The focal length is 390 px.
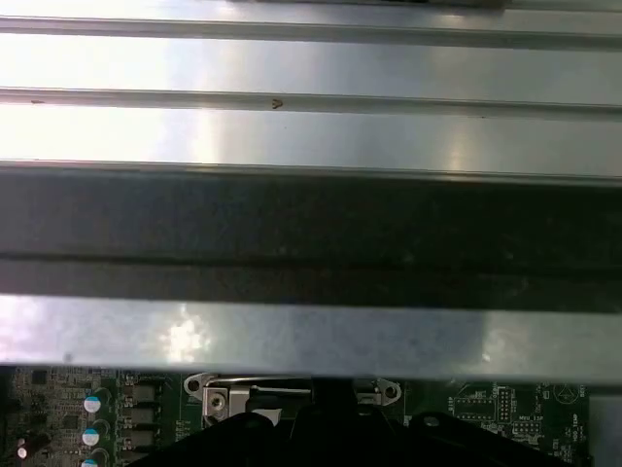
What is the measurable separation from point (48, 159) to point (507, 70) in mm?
263

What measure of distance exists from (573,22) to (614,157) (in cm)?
7.8

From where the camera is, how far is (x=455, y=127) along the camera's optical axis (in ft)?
0.712

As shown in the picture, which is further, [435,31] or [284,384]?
[435,31]

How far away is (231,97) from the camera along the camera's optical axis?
0.216 m

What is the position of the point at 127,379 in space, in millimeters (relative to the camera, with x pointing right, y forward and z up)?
(-86, 182, -68)

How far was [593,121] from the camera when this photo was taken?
0.711 ft

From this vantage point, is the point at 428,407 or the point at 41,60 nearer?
the point at 428,407

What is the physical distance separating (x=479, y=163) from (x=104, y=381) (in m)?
0.226

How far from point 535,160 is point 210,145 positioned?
0.184 meters

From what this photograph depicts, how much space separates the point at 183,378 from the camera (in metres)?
0.183

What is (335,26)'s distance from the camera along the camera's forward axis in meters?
0.213

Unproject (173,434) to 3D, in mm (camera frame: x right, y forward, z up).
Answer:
(-64, 182, -93)

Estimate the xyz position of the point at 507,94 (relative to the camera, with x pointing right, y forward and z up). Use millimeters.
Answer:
(112, 214, 80)

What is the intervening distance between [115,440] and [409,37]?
0.845 ft

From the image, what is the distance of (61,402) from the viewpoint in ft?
0.599

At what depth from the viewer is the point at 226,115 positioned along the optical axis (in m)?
0.217

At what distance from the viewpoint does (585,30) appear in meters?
0.211

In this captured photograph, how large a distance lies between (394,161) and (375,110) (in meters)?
0.030

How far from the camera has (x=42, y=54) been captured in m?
0.213

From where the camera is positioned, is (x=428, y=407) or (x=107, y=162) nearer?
(x=428, y=407)
